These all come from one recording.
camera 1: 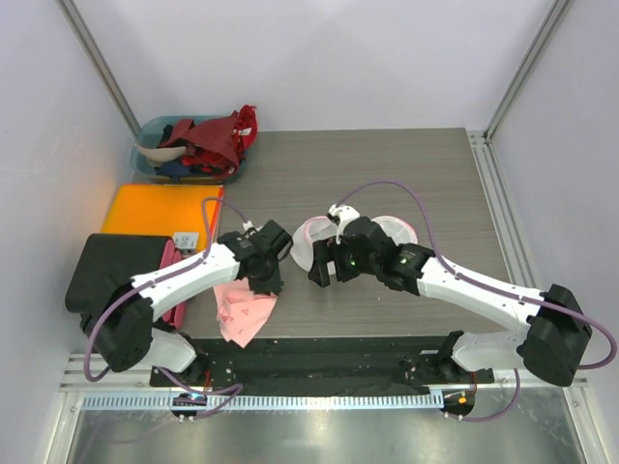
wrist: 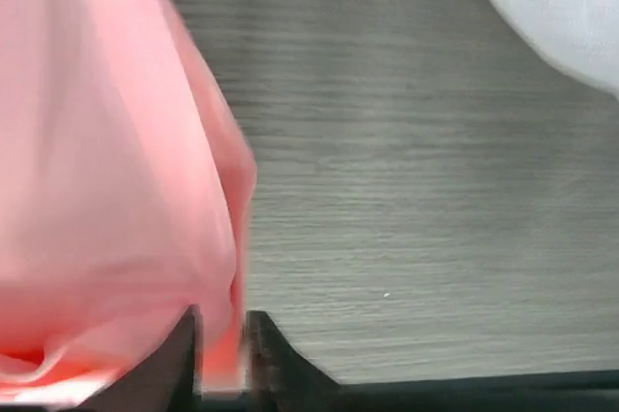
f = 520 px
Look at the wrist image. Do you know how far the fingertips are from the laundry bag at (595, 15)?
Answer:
12.4cm
